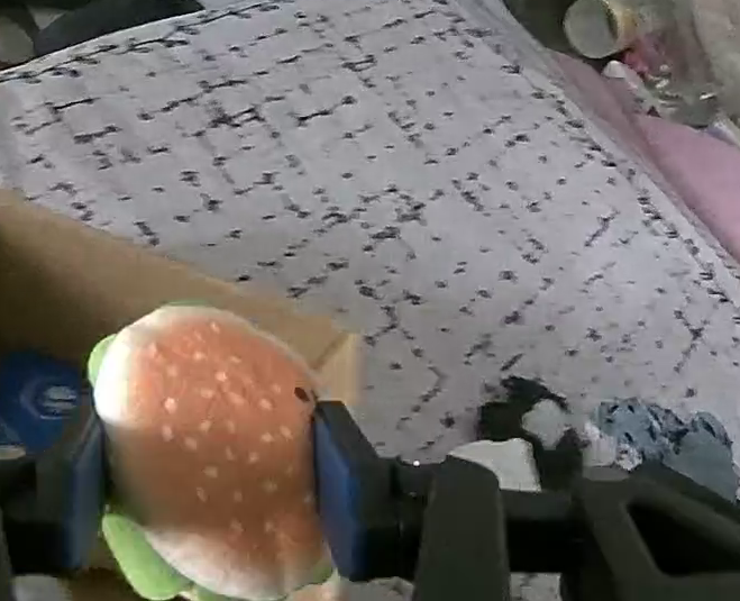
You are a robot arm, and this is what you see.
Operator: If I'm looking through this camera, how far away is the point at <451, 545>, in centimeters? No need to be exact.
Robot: Close to 9 centimetres.
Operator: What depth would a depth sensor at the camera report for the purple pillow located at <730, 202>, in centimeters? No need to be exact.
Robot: Depth: 65 centimetres.
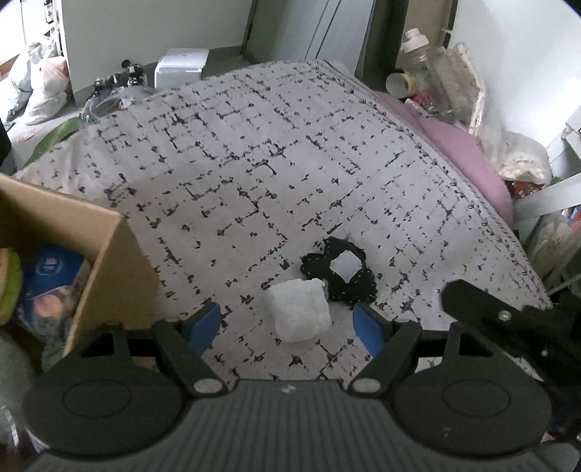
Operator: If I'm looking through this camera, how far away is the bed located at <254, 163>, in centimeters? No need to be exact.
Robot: Close to 25 centimetres.
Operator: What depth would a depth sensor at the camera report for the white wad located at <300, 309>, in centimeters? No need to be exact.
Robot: Depth: 18 centimetres.
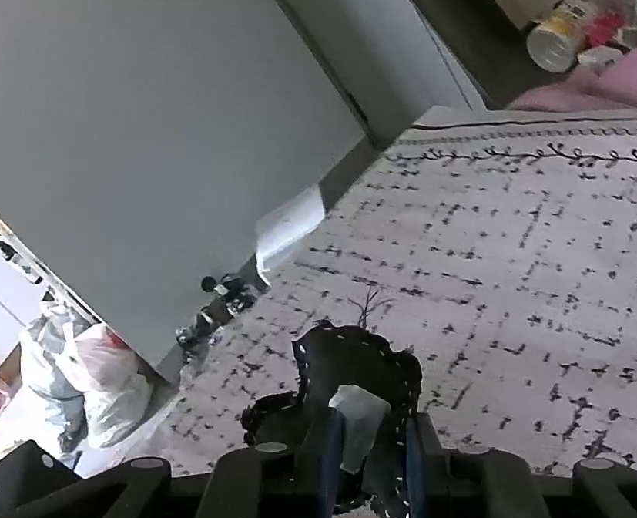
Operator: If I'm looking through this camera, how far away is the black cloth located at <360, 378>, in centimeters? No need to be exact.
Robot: Close to 14 centimetres.
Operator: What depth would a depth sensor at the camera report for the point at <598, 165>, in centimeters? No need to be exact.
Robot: Depth: 37 centimetres.
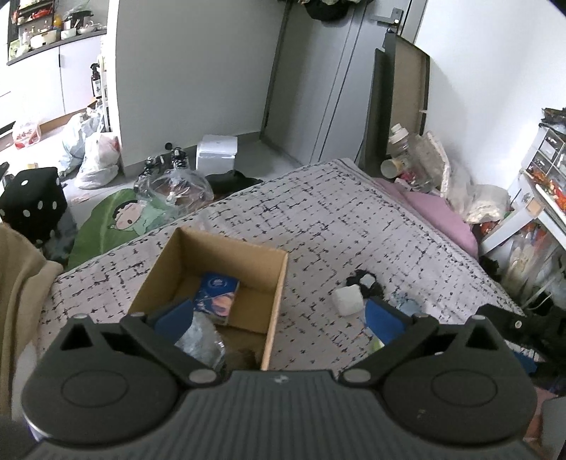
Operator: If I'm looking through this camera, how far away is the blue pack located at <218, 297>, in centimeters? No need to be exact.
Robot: Close to 33 centimetres.
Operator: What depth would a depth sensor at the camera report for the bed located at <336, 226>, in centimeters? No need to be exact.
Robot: Depth: 50 centimetres.
